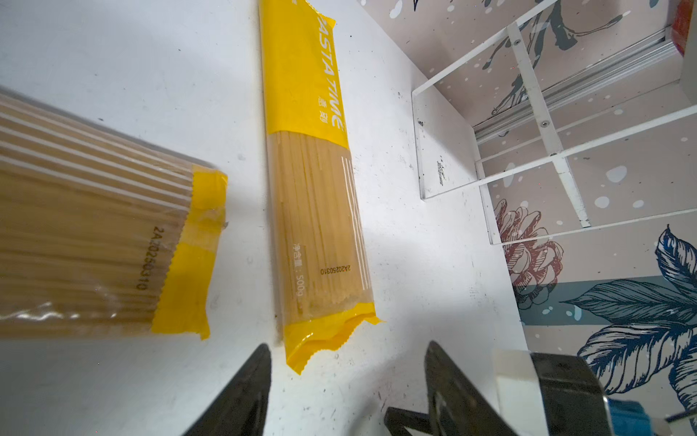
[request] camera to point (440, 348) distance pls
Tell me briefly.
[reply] The range from the camera to point (440, 348) is 8.7 cm.
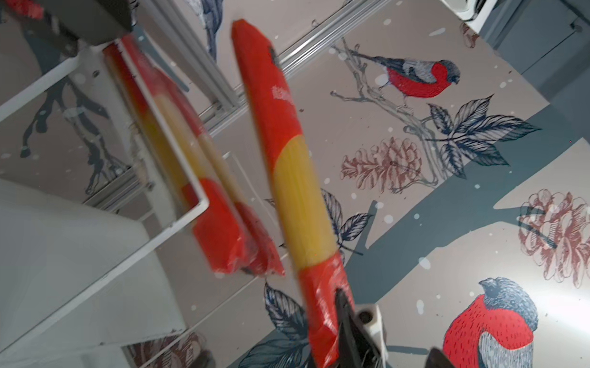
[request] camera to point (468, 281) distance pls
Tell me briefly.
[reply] The range from the camera to point (468, 281) is 58.9 cm.
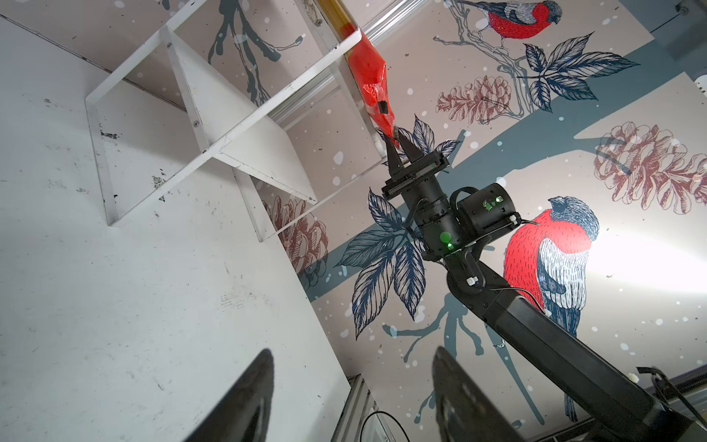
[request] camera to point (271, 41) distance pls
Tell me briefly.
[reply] The range from the camera to point (271, 41) is 58.4 cm.
